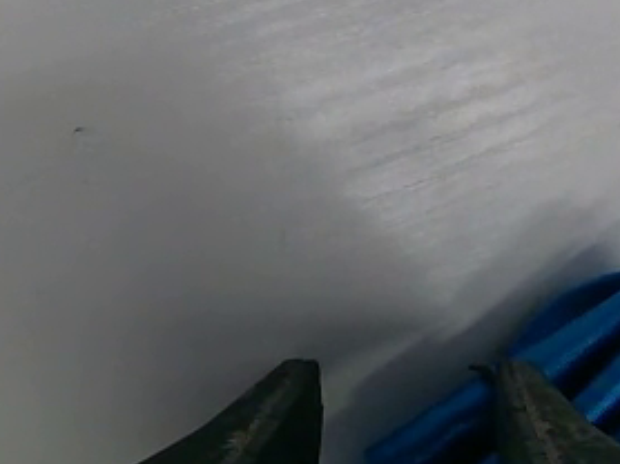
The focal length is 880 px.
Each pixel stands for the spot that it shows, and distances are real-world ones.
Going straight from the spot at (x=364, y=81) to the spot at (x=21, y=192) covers 2in.
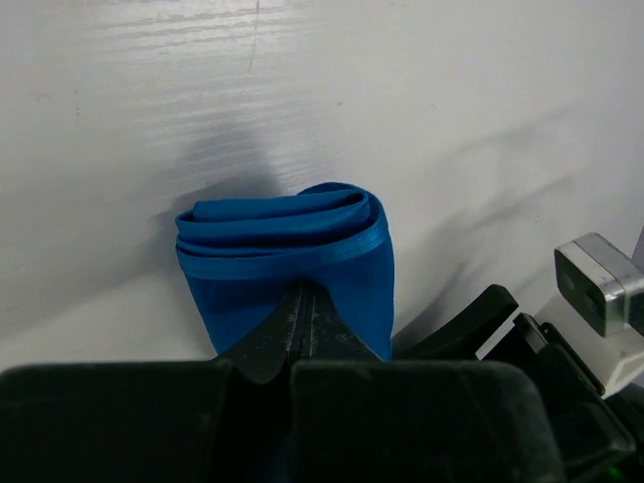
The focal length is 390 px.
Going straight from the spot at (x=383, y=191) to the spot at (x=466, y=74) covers 3in.
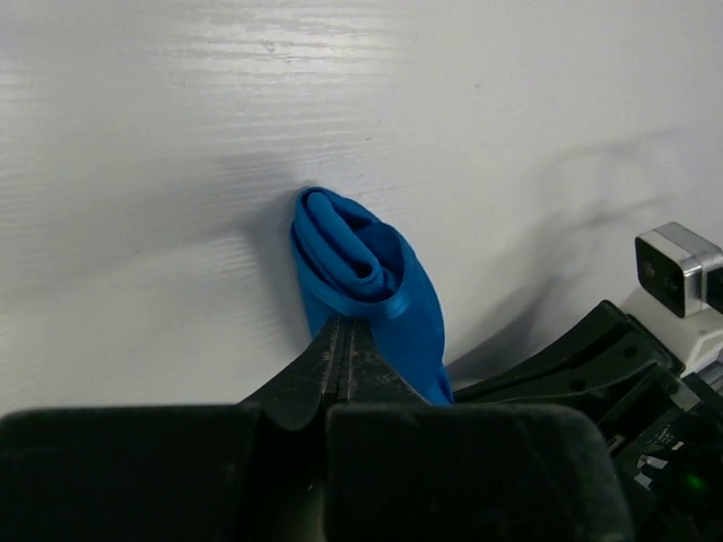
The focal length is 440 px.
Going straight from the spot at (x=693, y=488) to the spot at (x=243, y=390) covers 12in.
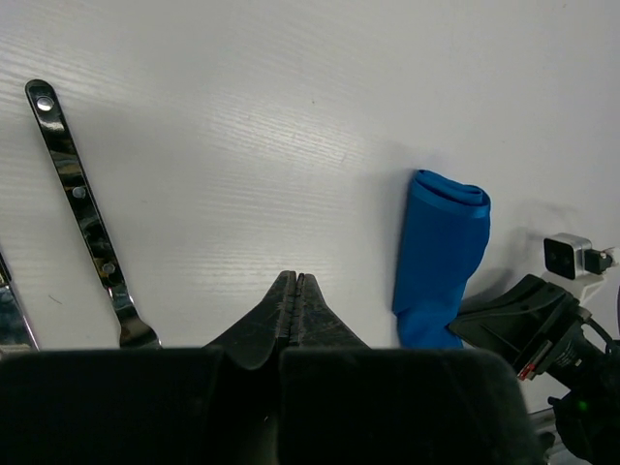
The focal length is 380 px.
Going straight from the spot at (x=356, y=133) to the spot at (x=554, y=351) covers 11in.
